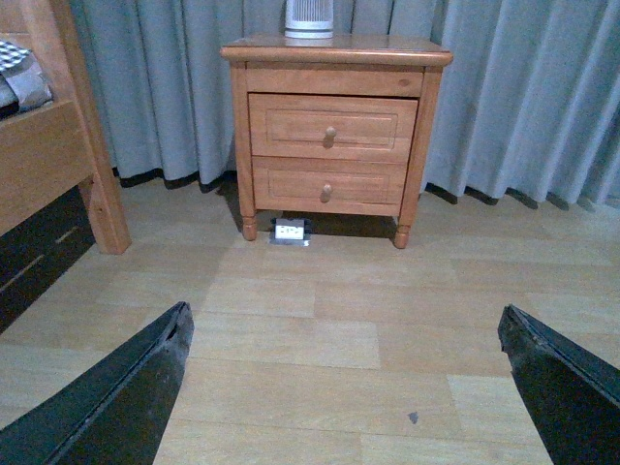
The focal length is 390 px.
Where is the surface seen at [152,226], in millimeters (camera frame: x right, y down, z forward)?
(-468, -35, 1149)

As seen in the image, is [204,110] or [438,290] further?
[204,110]

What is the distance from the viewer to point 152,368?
0.262 ft

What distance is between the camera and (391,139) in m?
0.891

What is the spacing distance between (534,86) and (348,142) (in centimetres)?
61.0

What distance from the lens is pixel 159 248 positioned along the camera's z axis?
1050mm

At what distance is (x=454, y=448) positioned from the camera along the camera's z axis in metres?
0.591

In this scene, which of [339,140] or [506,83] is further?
[506,83]

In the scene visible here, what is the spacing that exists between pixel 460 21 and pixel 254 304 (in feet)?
2.999

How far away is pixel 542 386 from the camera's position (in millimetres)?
85

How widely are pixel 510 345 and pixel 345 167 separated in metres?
0.860

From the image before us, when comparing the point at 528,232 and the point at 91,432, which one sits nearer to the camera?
the point at 91,432

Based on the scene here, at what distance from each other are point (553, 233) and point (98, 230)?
4.241ft

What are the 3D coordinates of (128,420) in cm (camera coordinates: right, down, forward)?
(-3.5, 3.5, 7.3)

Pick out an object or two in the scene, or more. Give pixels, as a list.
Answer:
- nightstand [388, 46]

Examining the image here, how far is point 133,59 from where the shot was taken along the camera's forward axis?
1.138 metres

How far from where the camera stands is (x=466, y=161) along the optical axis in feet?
3.986

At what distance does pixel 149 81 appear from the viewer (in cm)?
114.1
